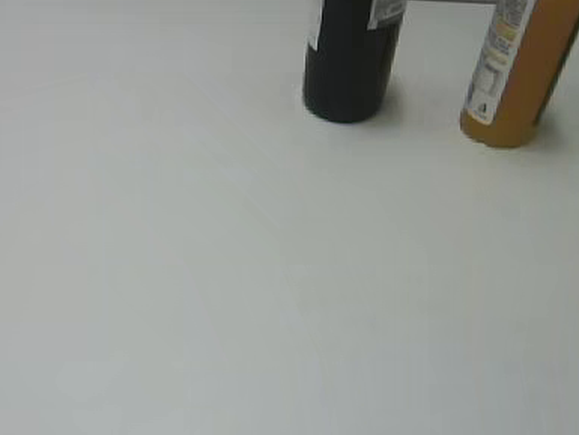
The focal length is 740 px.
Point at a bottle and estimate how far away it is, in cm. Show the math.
Position in the image: (539, 14)
Edges: (486, 36), (561, 68)
Apparent size = √((561 − 486)² + (68 − 36)²) = 82 px
Physical size ≈ 5.0 cm
Distance from the camera = focal length × physical size / apparent size = 740 × 5.0 / 82 = 45.1 cm
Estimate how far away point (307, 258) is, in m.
0.44
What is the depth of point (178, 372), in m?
0.39
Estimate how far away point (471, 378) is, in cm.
38.6
